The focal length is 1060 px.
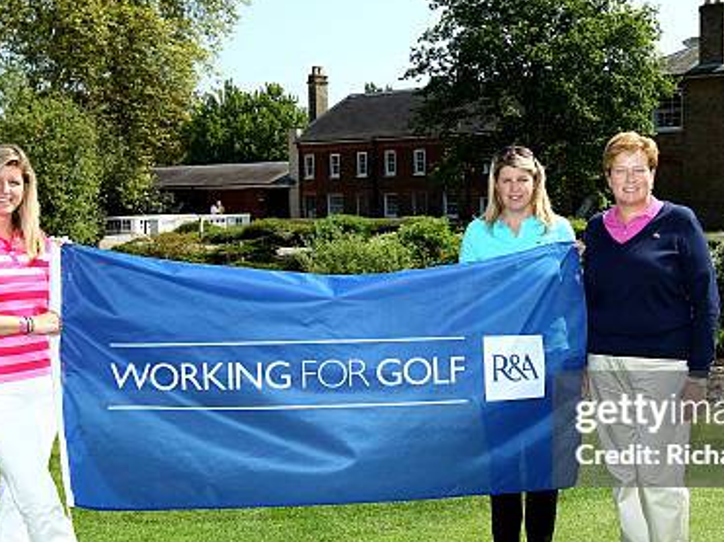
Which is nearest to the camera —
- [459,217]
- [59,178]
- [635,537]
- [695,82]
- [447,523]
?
[635,537]

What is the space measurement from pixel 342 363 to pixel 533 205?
4.80ft

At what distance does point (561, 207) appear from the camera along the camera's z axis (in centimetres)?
4838

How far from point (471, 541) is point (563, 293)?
6.10 ft

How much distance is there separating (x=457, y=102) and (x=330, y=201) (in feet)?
91.1

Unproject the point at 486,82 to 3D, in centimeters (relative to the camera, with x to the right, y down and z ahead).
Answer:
(552, -832, 4651)

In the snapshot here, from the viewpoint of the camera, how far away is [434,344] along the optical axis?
5966 millimetres

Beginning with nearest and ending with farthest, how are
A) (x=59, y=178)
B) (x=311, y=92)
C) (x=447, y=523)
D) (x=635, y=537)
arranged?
(x=635, y=537) → (x=447, y=523) → (x=59, y=178) → (x=311, y=92)

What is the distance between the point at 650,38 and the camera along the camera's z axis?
151ft

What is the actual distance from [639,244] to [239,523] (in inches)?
142

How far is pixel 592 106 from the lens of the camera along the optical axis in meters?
44.0

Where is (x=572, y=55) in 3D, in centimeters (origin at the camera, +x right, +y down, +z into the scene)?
(894, -915, 4444)

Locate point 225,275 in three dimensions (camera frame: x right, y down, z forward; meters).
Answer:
(-0.76, 0.03, 5.98)

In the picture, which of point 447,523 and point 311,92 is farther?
point 311,92

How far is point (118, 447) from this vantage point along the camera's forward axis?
19.3ft

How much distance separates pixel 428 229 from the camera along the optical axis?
25326 millimetres

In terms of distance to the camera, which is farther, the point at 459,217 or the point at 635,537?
the point at 459,217

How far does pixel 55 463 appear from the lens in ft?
32.4

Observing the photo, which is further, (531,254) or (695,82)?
(695,82)

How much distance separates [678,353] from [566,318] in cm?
77

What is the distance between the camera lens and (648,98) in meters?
45.3

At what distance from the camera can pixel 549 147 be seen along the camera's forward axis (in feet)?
148

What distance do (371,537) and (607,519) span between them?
160 cm
